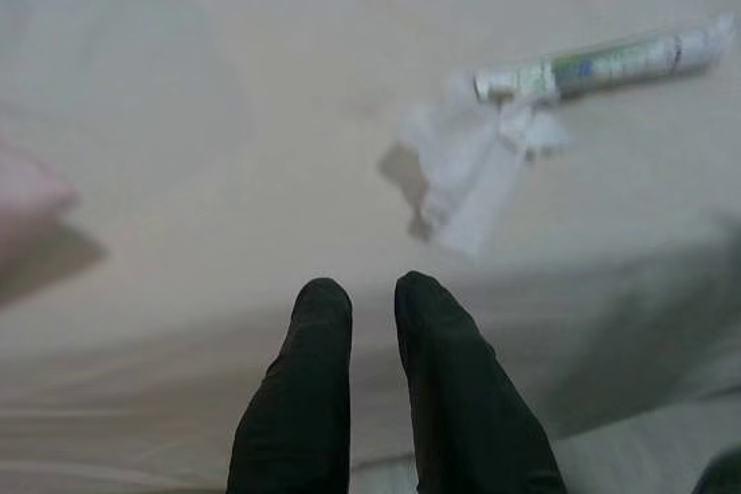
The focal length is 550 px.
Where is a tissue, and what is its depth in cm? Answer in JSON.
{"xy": [471, 168], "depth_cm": 30.4}
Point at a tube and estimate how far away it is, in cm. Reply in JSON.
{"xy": [608, 62], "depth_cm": 32.6}
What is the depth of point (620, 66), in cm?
32.6
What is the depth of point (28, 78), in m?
0.356
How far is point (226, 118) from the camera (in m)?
0.334
